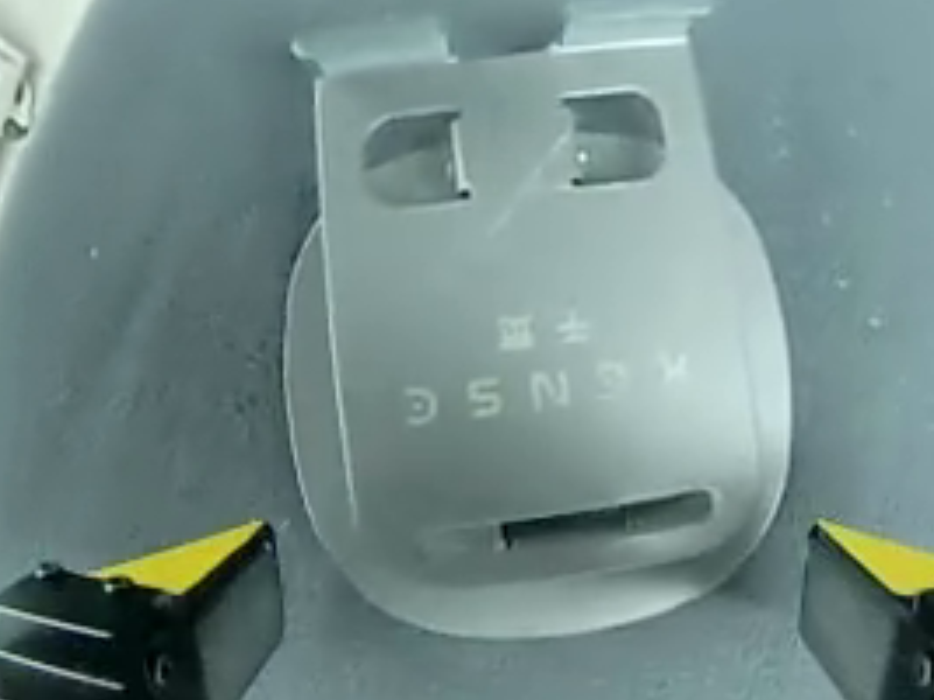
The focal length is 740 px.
Input: The grey metal phone stand located at [526, 344]: how wide?
Output: About 8.6 cm.
Input: How far into the scene is the grey metal phone stand located at [526, 344], counting from the camera?
Output: About 10.3 cm.
